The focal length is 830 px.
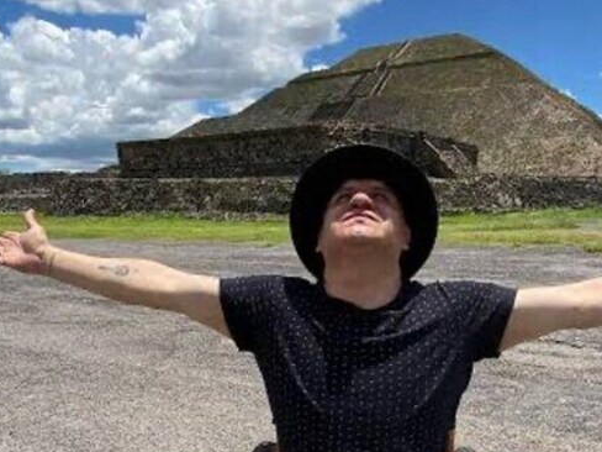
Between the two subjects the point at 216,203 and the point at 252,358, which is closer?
the point at 252,358

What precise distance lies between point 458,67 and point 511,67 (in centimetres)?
464

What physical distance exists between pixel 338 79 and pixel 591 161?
99.5ft

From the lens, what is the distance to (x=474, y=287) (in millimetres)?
2591

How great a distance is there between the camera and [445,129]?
191ft

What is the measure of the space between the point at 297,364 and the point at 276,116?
226 feet

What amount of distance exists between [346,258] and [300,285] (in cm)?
18

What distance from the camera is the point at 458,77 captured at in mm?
66009

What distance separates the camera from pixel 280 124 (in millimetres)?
66346

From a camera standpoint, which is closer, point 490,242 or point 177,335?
point 177,335

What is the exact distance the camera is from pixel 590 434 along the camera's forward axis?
5173mm

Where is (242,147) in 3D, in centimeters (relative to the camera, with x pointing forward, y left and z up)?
(3254, 230, 309)

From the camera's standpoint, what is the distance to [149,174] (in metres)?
35.6

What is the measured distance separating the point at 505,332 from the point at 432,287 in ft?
0.87

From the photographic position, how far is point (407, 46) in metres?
75.7

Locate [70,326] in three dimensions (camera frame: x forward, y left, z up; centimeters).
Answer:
(937, 255, -111)

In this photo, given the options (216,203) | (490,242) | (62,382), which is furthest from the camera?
(216,203)

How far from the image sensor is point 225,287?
2.69m

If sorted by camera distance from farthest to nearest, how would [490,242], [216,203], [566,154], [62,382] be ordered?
[566,154]
[216,203]
[490,242]
[62,382]

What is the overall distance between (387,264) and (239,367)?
15.9ft

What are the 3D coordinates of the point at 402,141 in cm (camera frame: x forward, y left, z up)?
(3346, -416, 345)

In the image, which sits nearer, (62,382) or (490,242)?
(62,382)

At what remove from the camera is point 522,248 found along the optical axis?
1633 cm
